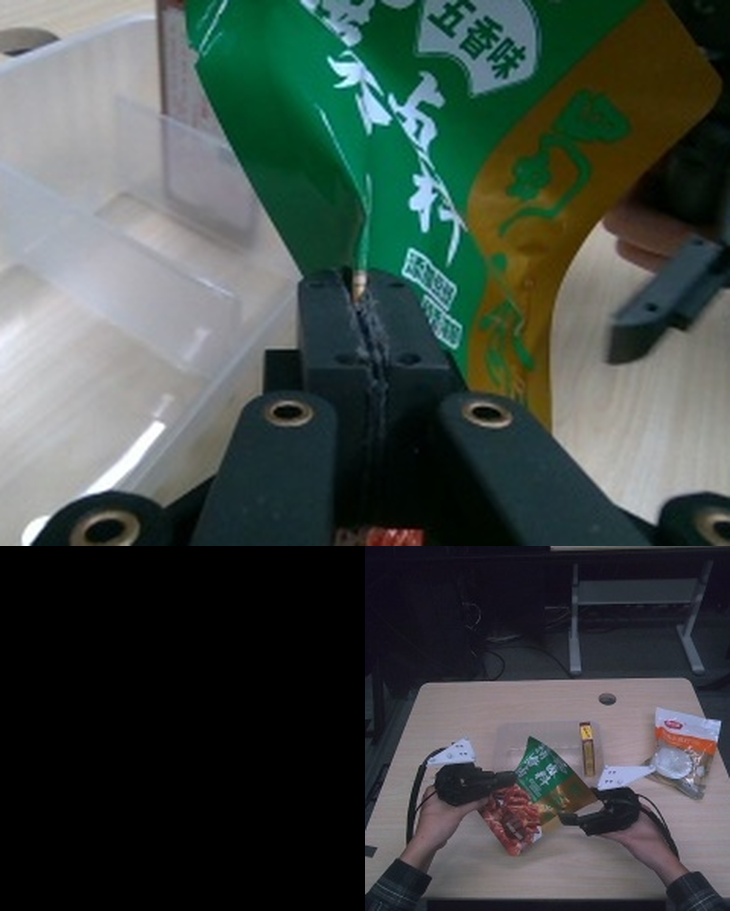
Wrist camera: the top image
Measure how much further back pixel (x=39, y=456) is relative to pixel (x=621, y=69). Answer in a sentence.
Pixel (x=39, y=456) is farther by 6.5 centimetres.

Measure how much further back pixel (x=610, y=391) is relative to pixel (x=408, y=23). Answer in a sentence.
Pixel (x=610, y=391) is farther by 16.8 centimetres.

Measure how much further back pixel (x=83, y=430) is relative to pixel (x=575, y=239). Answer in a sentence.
Pixel (x=83, y=430) is farther by 4.4 centimetres.

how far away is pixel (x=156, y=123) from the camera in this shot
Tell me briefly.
28.2 centimetres.

